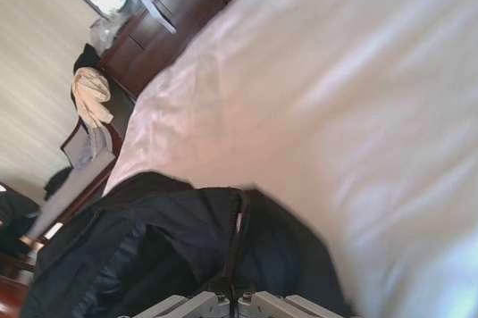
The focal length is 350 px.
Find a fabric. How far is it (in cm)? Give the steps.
Position in the image: (90, 86)
Opposite edges: (86, 67), (98, 127)
Apparent size = √((98 - 86)² + (127 - 67)²) = 61 px
Real size ≈ 48.4 cm
Distance = focal length · real size / apparent size = 350 · 48.4 / 61 = 277.7 cm
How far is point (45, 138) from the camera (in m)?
3.930
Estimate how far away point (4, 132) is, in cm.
388.2
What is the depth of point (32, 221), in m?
3.730
